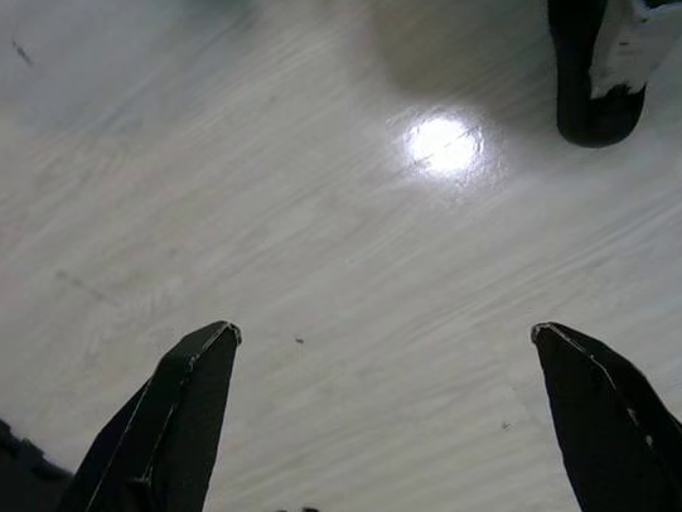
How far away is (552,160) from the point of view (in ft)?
1.47

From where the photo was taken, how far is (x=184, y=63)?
0.44 meters

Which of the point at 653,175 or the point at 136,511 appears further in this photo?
the point at 653,175

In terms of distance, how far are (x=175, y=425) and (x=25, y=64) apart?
483 millimetres

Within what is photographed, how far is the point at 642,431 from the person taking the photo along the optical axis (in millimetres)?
74

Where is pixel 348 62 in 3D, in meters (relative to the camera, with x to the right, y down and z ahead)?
(0.006, -0.163, 0.429)

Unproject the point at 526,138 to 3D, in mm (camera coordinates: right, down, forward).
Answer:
(162, -103, 444)

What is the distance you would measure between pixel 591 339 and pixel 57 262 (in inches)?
21.37

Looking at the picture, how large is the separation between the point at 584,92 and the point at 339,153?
0.20 meters

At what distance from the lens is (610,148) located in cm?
43.9

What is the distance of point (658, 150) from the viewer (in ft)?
1.42

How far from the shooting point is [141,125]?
460mm

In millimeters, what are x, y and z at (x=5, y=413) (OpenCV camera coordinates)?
(-392, 183, 600)

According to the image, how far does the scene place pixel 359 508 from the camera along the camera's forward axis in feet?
1.94

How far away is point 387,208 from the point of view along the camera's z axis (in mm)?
478

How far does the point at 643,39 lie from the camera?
29.0cm

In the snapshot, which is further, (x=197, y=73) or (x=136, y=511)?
(x=197, y=73)

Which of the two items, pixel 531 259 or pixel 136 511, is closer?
pixel 136 511

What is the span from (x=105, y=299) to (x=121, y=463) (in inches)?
20.28

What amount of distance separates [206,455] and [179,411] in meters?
0.02
